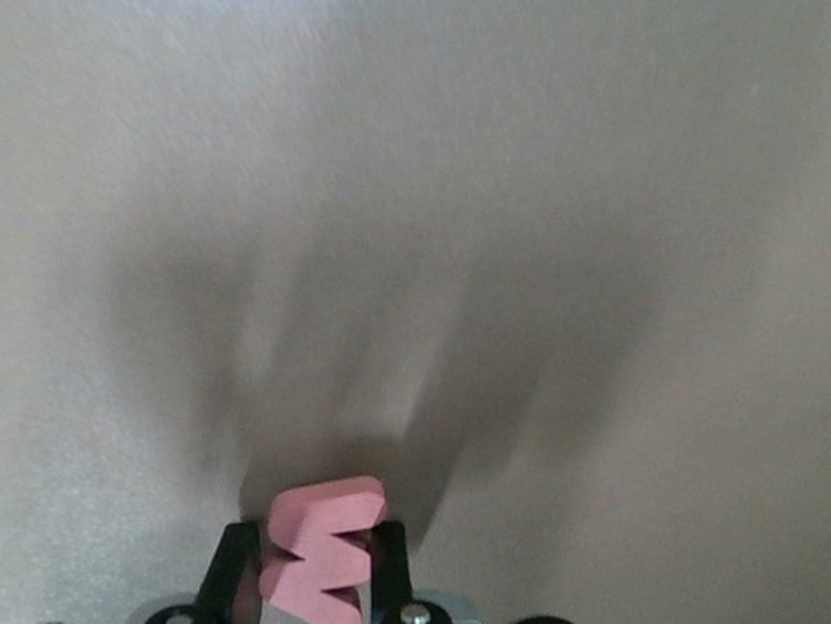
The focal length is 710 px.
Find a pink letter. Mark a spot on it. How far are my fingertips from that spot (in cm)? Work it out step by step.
Where the fingertips would meet: at (314, 557), depth ~ 16.4 cm
Pink letter: at (324, 555), depth ~ 14.8 cm
Forward = object depth - fingertip depth = 14.8 - 16.4 = -1.6 cm
Right of the fingertips ~ 0.3 cm
Down from the fingertips ~ -0.6 cm
Distance = sqrt(forward**2 + right**2 + down**2) = sqrt((-1.6)**2 + 0.3**2 + (-0.6)**2) = 1.7 cm
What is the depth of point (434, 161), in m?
0.147
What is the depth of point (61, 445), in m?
0.155
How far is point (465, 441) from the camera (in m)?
0.162
